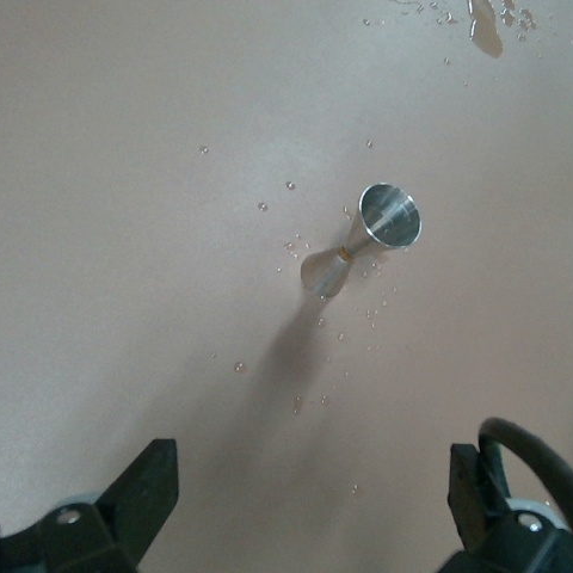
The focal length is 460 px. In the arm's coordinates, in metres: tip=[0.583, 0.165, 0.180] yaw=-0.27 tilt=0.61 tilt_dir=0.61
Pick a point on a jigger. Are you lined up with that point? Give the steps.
Jigger: at (388, 221)
Where the gripper would land if it went straight down: (222, 470)
Error right in the image ≈ 0.085 m
Error up in the image ≈ 0.162 m
Image right, in the arm's axes = (cos(yaw), sin(yaw)) = (cos(-0.27), sin(-0.27)) = (0.964, -0.267)
Image up, in the arm's axes = (-sin(yaw), cos(yaw)) = (0.267, 0.964)
Move = error right · image right + error up · image up = 0.085 · (0.964, -0.267) + 0.162 · (0.267, 0.964) = (0.125, 0.133) m
Target = tip + move = (0.583, 0.165) + (0.125, 0.133) = (0.708, 0.298) m
Distance to move = √(0.125² + 0.133²) = 0.183 m
Lined up (within 0.02 m)? 0.183 ≥ 0.02, so no
